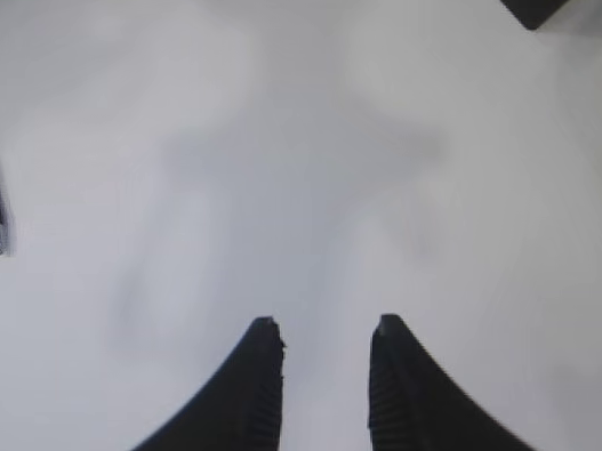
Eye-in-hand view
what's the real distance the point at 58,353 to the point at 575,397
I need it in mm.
301
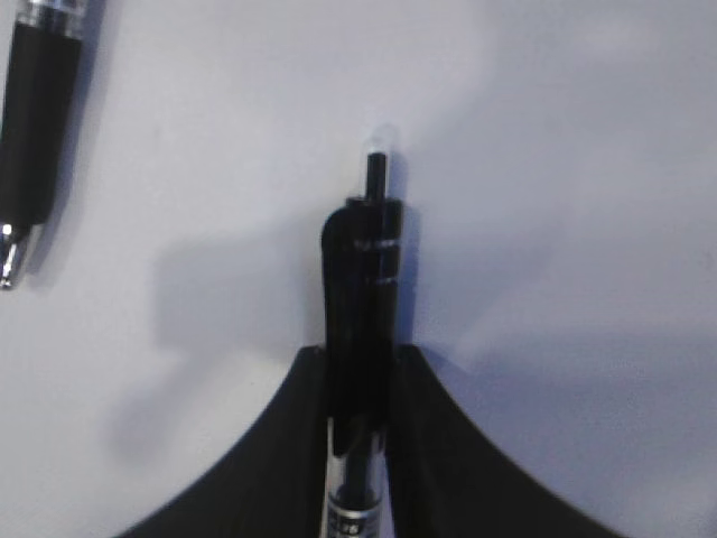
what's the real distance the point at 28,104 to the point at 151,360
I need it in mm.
58
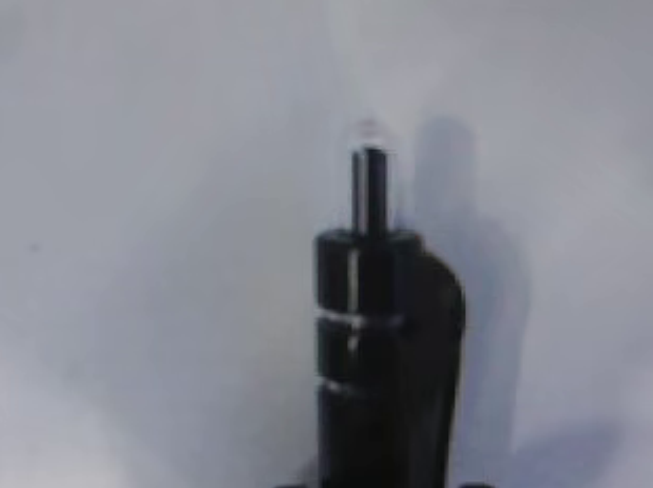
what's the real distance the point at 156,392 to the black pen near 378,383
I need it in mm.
35
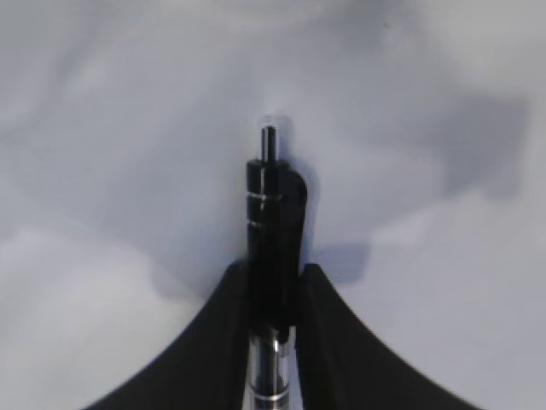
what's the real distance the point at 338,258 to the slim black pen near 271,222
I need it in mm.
29
